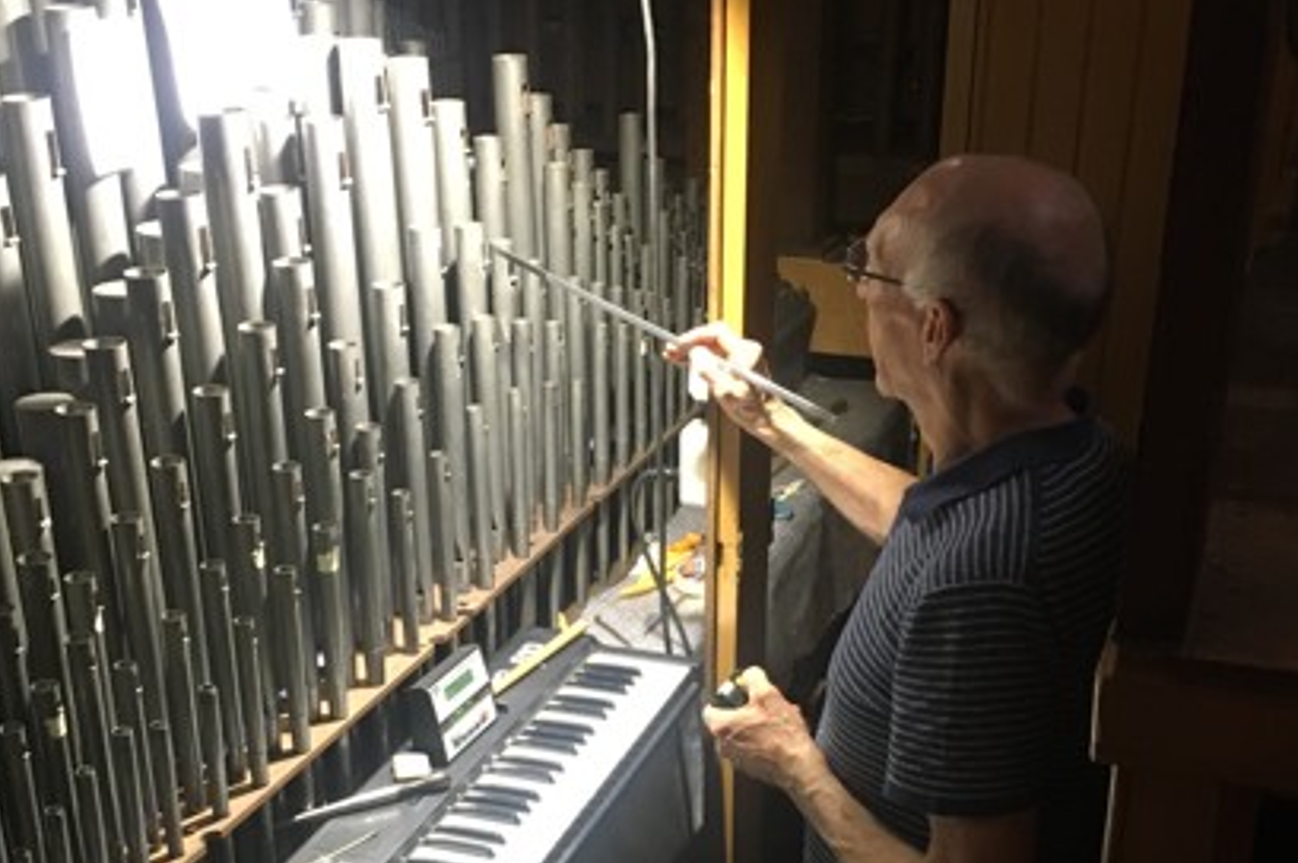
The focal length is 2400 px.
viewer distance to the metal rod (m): 2.67
